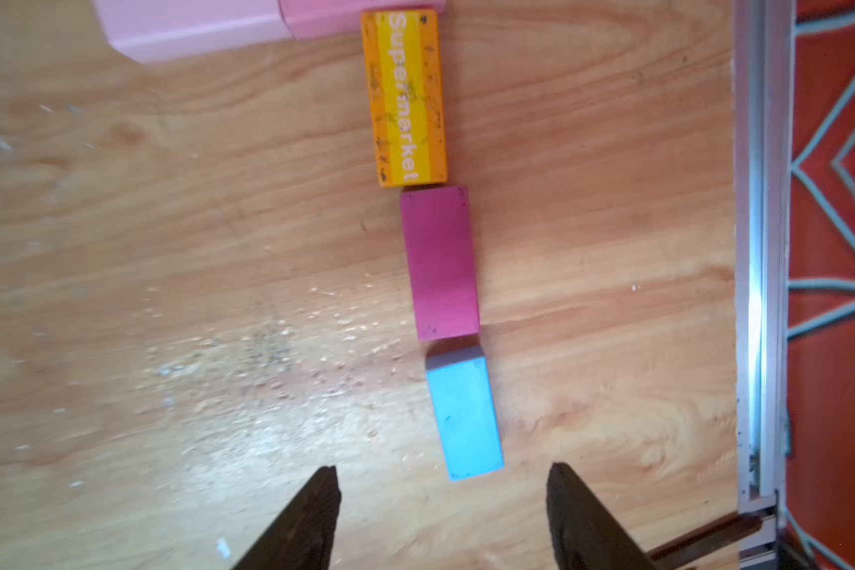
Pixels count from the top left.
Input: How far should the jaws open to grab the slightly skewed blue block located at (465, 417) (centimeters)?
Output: about 2.8 centimeters
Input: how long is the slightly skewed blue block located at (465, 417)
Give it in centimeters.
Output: about 5.9 centimeters
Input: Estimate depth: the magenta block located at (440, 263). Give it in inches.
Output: about 5.7 inches
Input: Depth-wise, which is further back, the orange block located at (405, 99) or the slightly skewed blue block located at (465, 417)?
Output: the slightly skewed blue block
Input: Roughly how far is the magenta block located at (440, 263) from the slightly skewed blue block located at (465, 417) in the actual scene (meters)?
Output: about 0.071 meters
